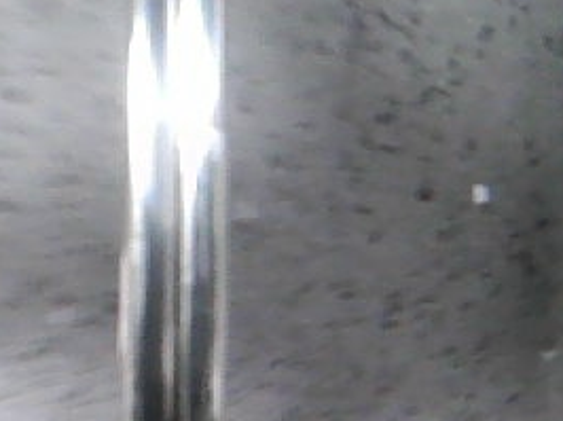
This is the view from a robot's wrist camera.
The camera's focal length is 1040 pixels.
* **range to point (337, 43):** 0.173 m
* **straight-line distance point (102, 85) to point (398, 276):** 0.059 m
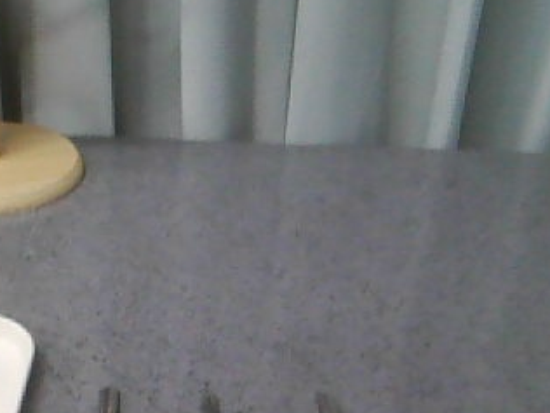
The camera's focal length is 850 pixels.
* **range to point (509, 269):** 0.562 m
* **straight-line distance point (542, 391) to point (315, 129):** 0.336 m
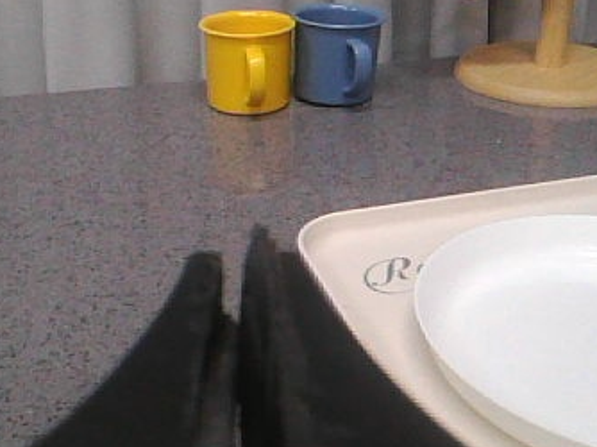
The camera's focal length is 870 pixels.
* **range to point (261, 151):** 0.627 m
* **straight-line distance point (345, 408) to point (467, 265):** 0.385 m
